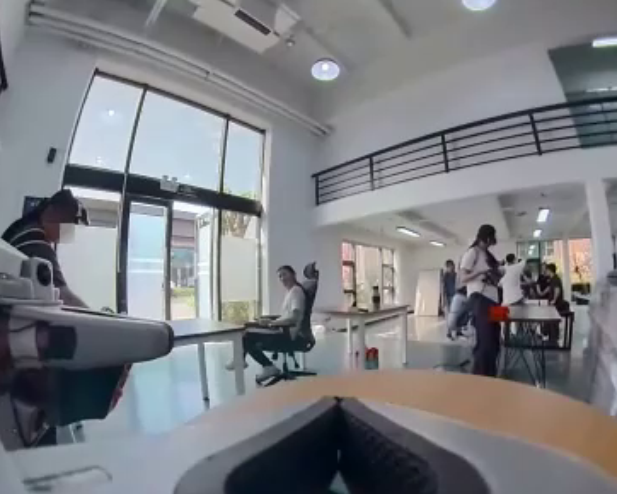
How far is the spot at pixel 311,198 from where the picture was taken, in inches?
227.5 inches
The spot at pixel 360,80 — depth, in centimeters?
522.5 centimeters
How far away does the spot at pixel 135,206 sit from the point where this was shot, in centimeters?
363.5 centimeters
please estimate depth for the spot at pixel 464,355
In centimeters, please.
329.0 centimeters
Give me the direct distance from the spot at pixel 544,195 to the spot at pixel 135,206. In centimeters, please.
650.8 centimeters
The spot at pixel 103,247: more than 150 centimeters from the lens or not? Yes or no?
Yes
